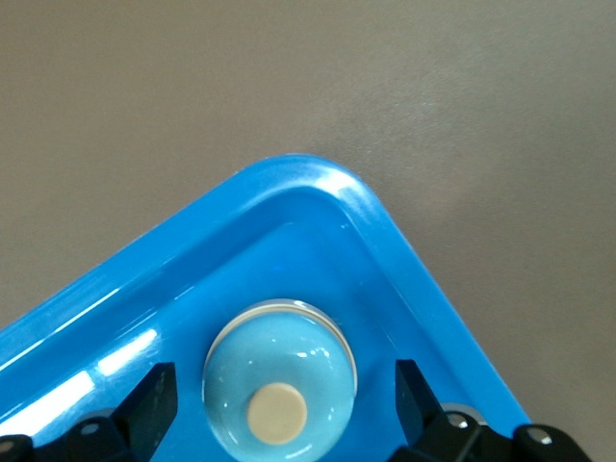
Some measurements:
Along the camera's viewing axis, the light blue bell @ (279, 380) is 13.1cm out.
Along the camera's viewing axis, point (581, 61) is 18.4cm out.
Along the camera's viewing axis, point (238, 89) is 17.6cm out.
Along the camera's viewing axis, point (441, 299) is 14.5cm out.
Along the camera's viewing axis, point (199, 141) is 17.4cm out.
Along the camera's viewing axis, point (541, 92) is 18.2cm out.
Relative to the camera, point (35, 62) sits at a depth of 17.2cm.
